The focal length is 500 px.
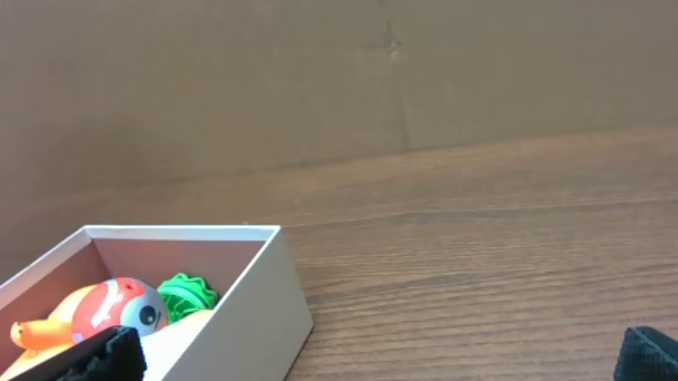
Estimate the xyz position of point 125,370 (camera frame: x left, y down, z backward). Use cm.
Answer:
(3.9, 3.3, -9.5)

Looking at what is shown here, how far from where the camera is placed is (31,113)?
742 millimetres

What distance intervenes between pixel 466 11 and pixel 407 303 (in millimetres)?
330

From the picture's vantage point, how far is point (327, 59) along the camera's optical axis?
0.597m

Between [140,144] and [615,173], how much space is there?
609mm

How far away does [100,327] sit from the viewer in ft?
1.062

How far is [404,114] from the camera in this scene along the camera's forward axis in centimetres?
61.0

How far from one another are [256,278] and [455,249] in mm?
191

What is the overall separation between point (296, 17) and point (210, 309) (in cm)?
35.1

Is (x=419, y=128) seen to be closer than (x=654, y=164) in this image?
No

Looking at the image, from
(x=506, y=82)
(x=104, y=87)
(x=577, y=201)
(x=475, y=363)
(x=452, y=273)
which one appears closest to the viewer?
(x=475, y=363)

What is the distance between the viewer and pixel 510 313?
0.348 m

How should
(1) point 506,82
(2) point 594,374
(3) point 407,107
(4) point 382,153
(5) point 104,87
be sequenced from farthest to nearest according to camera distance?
(5) point 104,87 → (4) point 382,153 → (3) point 407,107 → (1) point 506,82 → (2) point 594,374

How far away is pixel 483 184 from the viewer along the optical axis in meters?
0.517

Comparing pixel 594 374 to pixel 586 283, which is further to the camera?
pixel 586 283

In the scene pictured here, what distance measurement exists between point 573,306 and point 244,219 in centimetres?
36.3

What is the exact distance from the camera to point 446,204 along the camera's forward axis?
0.501m

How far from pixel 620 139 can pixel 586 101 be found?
0.188 feet

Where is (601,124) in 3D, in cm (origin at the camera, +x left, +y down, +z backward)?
(-30.6, -7.7, -55.6)

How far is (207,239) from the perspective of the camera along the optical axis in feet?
1.255

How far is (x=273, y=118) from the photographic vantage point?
0.654m

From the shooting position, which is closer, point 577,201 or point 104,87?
point 577,201

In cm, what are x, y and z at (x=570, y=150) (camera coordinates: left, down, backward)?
(-25.8, -4.4, -53.6)
